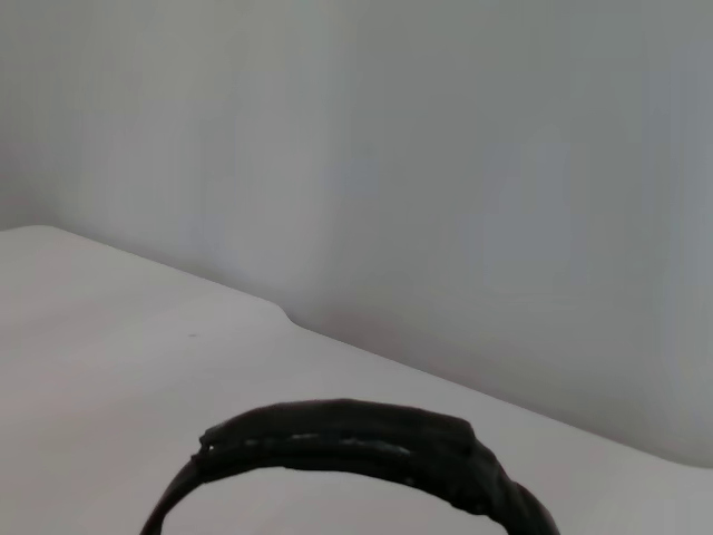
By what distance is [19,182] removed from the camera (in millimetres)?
900

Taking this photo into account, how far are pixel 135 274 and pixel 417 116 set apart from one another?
14.19 inches

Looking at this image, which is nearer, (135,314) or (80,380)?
(80,380)

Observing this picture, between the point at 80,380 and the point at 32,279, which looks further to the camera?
the point at 32,279

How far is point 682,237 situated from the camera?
0.43 meters

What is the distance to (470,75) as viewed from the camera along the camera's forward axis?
0.48 metres

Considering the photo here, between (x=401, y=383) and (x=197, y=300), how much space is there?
239 millimetres

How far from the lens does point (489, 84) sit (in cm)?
47.8

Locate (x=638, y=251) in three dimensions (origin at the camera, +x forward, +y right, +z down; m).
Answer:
(0.448, 0.181, -0.012)

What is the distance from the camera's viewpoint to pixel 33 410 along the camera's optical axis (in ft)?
1.48

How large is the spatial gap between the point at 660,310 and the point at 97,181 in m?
0.63

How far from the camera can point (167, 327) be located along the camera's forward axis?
590 millimetres

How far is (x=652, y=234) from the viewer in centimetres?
44.0

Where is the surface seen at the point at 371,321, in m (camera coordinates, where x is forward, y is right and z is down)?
(0.599, 0.006, 0.047)

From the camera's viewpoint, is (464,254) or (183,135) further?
(183,135)

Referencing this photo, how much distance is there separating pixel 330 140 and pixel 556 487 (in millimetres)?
328

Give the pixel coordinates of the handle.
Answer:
(357, 444)

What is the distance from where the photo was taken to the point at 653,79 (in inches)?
16.36
